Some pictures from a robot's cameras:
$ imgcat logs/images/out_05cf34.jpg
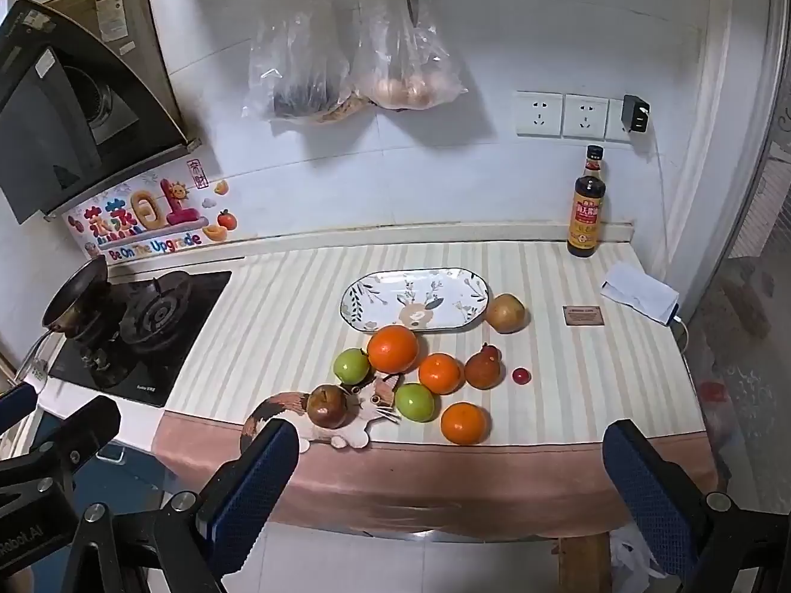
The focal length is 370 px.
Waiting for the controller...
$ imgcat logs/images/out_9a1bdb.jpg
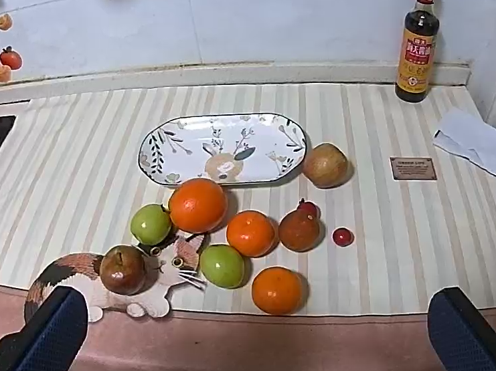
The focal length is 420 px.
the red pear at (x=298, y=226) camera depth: 54.6 centimeters
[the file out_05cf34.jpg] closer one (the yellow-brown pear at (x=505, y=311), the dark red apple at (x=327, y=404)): the dark red apple
